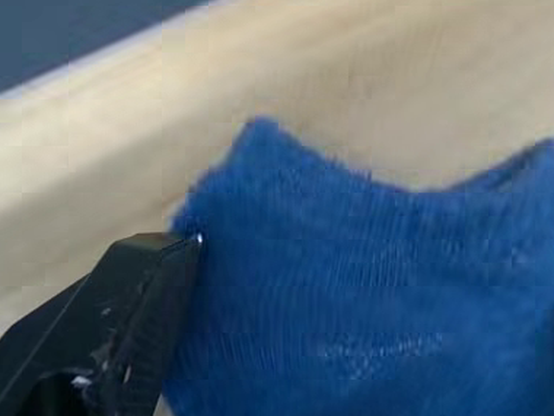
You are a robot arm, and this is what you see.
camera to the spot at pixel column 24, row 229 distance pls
12.3 centimeters

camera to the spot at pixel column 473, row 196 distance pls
11.3 centimeters

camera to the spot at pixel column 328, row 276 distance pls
10.1 centimeters

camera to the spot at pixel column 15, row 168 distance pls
12.8 centimeters

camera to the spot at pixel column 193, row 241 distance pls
9.9 centimeters

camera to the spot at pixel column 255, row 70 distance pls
14.2 centimeters

